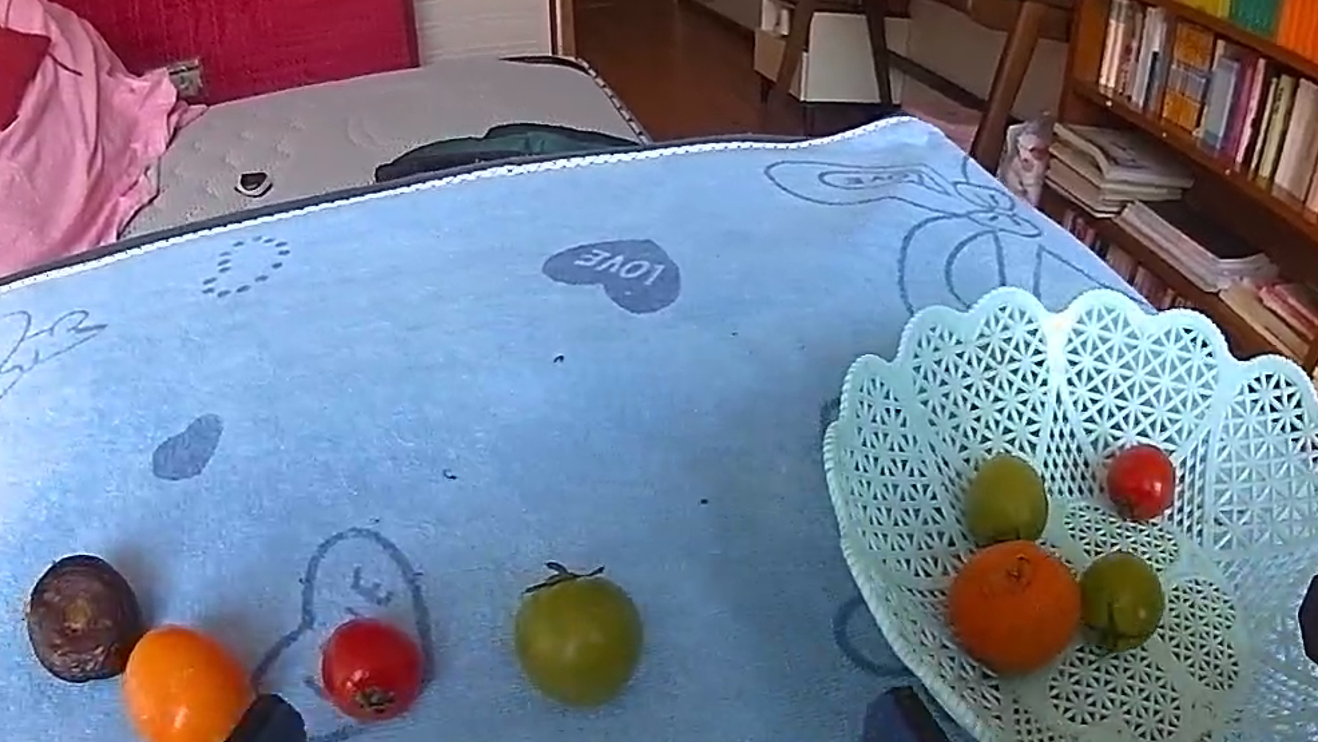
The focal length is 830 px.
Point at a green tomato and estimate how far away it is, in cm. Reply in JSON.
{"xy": [580, 631], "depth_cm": 21.1}
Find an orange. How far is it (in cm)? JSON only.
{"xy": [1011, 600], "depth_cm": 20.4}
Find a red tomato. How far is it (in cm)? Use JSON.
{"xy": [373, 667], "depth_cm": 21.2}
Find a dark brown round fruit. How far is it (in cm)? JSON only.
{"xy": [83, 612], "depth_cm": 22.4}
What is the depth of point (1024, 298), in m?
0.27
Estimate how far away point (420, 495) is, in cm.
29.0
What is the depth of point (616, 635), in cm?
21.3
